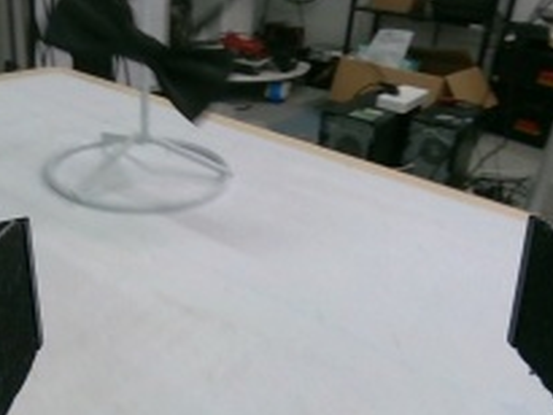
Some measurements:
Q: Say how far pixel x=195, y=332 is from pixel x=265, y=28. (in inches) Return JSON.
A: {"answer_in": 133.6}
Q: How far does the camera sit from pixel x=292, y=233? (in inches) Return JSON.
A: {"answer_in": 14.9}
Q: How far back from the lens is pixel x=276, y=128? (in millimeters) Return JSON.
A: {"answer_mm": 2755}
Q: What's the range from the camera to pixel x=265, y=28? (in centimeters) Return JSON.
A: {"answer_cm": 348.1}
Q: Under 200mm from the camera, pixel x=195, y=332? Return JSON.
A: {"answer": false}
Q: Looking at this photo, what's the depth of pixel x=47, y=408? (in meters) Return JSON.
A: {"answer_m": 0.219}
